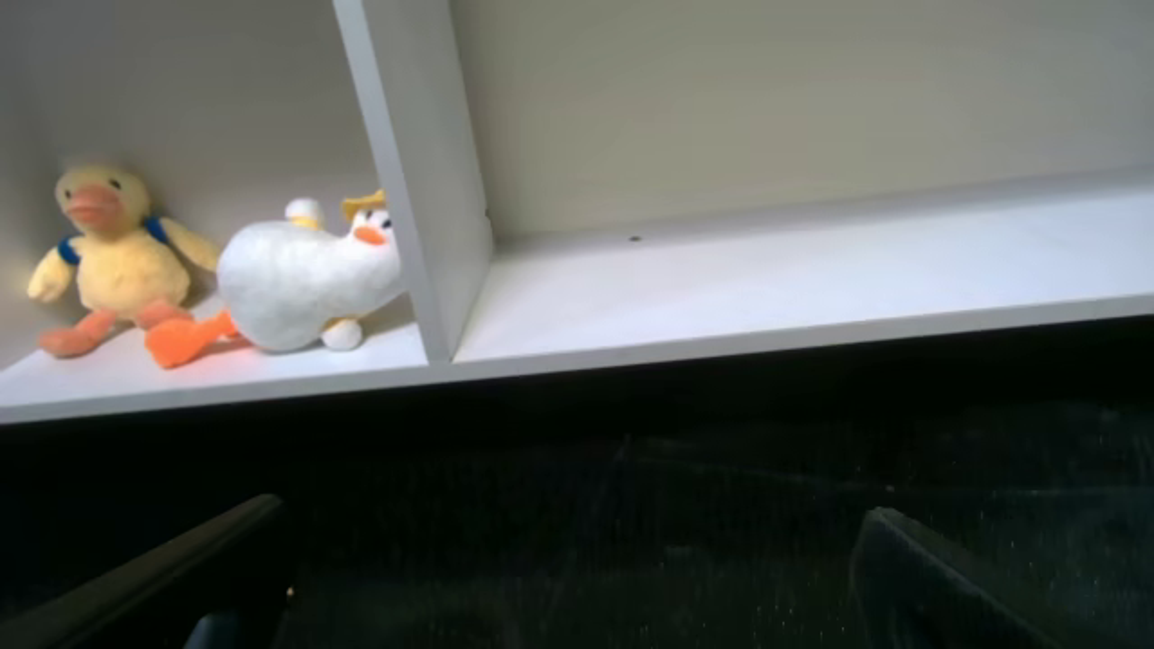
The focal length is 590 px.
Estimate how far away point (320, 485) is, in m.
0.381
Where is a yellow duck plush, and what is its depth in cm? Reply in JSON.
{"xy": [105, 256], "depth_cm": 39.5}
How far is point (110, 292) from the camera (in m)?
0.396
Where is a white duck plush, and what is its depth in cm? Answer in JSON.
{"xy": [307, 280], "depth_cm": 32.8}
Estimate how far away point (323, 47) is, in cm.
39.0
